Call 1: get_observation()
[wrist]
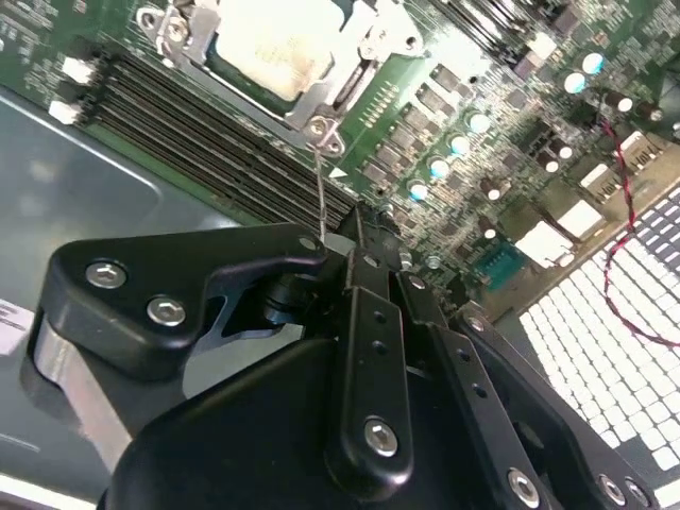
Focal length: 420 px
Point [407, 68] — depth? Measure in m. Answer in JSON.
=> {"result_m": 0.181}
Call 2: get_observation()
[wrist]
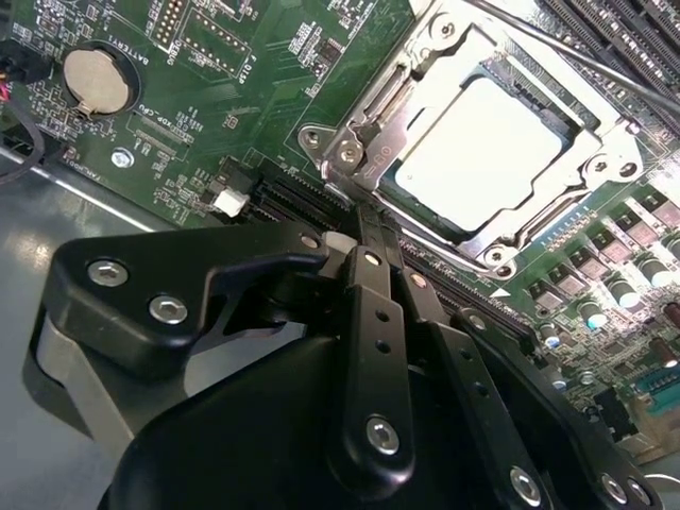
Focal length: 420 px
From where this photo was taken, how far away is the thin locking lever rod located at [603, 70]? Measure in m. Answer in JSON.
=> {"result_m": 0.125}
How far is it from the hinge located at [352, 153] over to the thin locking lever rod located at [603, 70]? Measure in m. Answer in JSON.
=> {"result_m": 0.080}
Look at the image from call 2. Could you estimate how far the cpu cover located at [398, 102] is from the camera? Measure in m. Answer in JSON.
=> {"result_m": 0.129}
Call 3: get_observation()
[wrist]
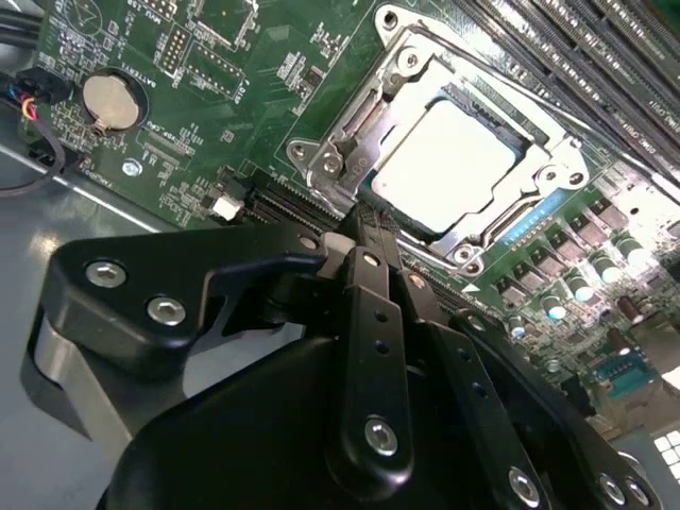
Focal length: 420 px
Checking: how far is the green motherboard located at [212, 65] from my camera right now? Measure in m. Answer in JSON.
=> {"result_m": 0.147}
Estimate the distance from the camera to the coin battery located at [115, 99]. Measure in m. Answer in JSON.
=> {"result_m": 0.151}
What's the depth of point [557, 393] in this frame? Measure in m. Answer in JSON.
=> {"result_m": 0.101}
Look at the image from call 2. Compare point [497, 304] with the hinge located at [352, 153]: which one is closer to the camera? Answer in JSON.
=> {"result": "hinge located at [352, 153]"}
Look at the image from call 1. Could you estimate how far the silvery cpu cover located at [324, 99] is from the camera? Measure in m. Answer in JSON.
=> {"result_m": 0.183}
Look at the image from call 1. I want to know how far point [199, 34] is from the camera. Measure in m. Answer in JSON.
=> {"result_m": 0.169}
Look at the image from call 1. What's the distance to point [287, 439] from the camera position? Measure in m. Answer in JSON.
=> {"result_m": 0.062}
